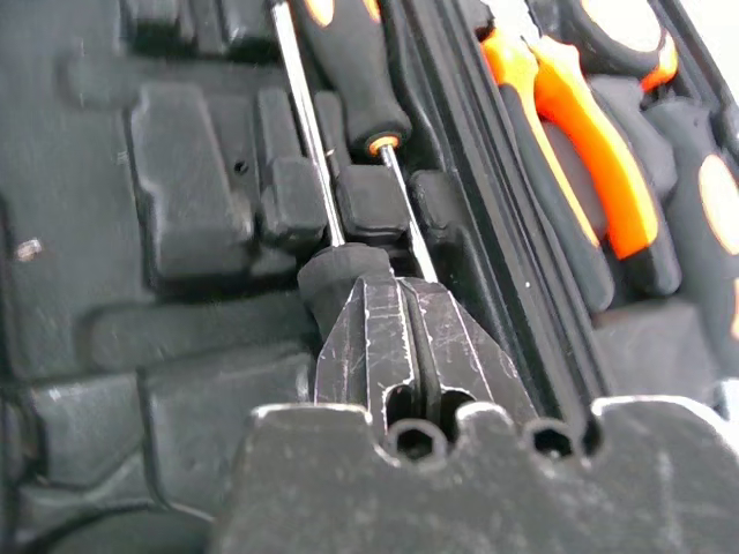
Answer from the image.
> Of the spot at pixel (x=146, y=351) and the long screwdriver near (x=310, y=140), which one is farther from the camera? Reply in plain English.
The long screwdriver near (x=310, y=140) lies farther out.
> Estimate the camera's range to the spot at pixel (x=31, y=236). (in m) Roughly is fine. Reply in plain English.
The camera is 0.11 m from the spot at pixel (x=31, y=236).
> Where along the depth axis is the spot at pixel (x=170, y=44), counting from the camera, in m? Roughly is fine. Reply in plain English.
Close to 0.13 m.
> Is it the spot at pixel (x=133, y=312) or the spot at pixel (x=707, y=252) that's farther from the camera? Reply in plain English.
The spot at pixel (x=707, y=252) is further.
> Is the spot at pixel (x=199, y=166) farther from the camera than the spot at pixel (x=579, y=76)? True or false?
false
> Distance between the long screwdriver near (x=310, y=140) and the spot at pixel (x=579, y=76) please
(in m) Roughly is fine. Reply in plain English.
Around 0.11 m, point to point.
